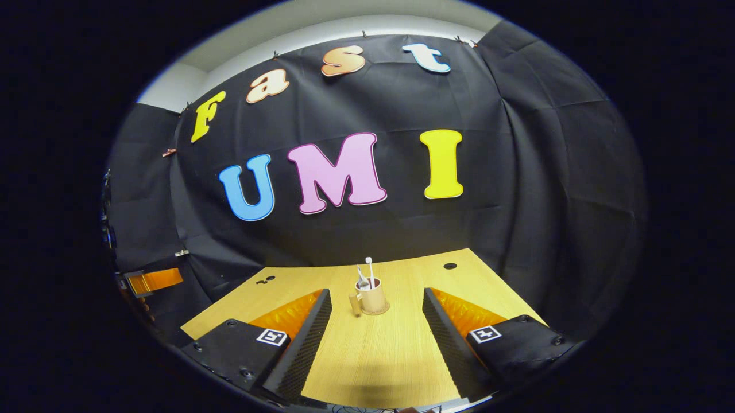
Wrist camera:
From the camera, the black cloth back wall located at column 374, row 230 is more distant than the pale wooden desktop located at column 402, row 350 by 458 mm.
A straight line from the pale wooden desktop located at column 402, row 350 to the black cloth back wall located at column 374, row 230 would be 533 mm long.
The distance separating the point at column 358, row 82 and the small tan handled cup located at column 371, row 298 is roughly 884 mm.
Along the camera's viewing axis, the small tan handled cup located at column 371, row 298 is 466 mm out.
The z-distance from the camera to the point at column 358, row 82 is 585 mm.
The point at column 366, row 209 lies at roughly 733 mm from the camera.
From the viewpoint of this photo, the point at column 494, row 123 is 591 mm away.
